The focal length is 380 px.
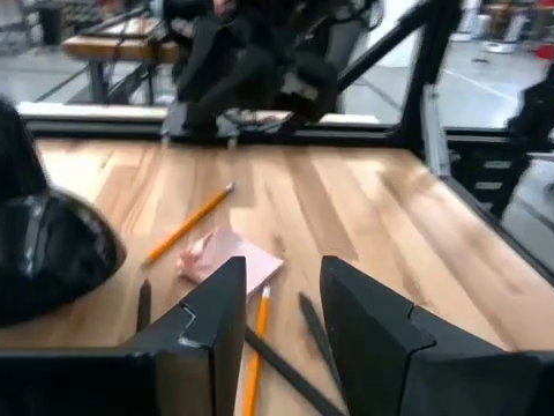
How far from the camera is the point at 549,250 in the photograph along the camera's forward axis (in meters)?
2.14

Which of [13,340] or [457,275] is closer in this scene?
[13,340]

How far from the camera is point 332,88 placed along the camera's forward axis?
13.79 inches

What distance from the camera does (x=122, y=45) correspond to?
4.751 feet

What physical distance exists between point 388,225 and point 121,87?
5.395 ft

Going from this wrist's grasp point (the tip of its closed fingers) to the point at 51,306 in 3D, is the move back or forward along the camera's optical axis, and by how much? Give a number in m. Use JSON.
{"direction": "forward", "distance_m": 0.145}

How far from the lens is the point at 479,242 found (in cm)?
44.3

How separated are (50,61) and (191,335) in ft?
17.40

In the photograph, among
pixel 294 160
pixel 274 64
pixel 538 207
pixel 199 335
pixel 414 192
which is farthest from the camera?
pixel 538 207

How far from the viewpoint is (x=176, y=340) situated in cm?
5.9

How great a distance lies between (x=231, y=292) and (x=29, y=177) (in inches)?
9.96

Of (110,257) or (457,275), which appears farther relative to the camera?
(457,275)

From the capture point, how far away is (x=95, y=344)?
275 mm

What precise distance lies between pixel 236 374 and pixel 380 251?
35.0 cm

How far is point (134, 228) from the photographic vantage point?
408mm

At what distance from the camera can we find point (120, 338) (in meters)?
0.28

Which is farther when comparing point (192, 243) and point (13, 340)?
point (192, 243)

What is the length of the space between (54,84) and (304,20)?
3.96 metres

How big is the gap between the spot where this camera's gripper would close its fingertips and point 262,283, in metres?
0.24

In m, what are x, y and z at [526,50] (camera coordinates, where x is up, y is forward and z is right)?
(2.208, 5.411, 3.496)

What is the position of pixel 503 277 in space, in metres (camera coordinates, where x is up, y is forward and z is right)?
(-0.071, 0.389, 0.230)

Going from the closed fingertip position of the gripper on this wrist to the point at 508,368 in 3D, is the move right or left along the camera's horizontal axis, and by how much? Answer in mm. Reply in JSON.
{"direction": "right", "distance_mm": 20}

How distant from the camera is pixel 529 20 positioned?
17.395 ft

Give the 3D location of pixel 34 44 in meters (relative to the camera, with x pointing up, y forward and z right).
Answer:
(2.129, 4.672, -3.163)

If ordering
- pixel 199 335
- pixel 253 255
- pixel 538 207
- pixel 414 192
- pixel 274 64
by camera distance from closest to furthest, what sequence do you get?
pixel 199 335
pixel 274 64
pixel 253 255
pixel 414 192
pixel 538 207

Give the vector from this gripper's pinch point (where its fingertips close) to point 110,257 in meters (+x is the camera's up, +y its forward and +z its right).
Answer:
(-0.019, 0.176, -0.135)

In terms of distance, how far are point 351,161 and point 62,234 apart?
459mm
